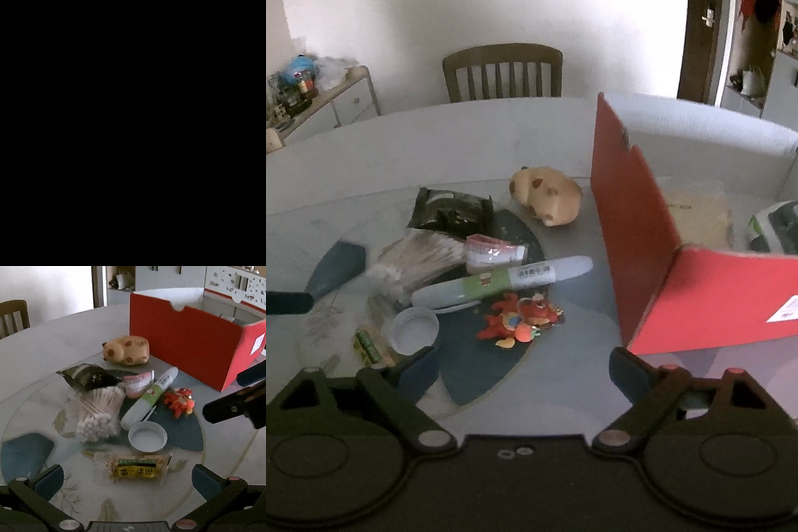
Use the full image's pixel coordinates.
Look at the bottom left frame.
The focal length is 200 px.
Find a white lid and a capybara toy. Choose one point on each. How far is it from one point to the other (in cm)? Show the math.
White lid: pixel (147, 437), depth ≈ 20.9 cm
Capybara toy: pixel (126, 350), depth ≈ 29.6 cm
Offset in the image plane ≈ 12.6 cm
Depth offset = 29.6 - 20.9 = 8.7 cm
Total distance = sqrt(offset in the image plane^2 + depth offset^2) = sqrt(12.6^2 + 8.7^2) = 15.3 cm
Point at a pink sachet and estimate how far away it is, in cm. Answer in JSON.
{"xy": [138, 384], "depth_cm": 25.1}
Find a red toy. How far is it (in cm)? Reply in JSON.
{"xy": [179, 402], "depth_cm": 23.9}
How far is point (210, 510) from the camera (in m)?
0.07
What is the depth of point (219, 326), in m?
0.23
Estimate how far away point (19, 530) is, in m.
0.05
